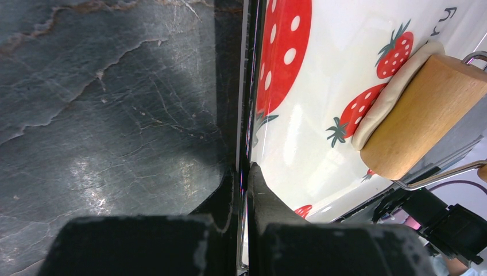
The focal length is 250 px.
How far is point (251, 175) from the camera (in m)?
0.123
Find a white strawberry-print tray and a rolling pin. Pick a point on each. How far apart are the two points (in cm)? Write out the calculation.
White strawberry-print tray: pixel (339, 44), depth ≈ 13.1 cm
Rolling pin: pixel (445, 89), depth ≈ 16.1 cm
Gap across the image ≈ 8.3 cm
Depth gap = 16.1 − 13.1 = 3.0 cm
Straight-line distance = √(gap across the image² + depth gap²) = √(8.3² + 3.0²) = 8.8 cm
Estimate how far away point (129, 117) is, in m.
0.097
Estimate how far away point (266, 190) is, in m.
0.104
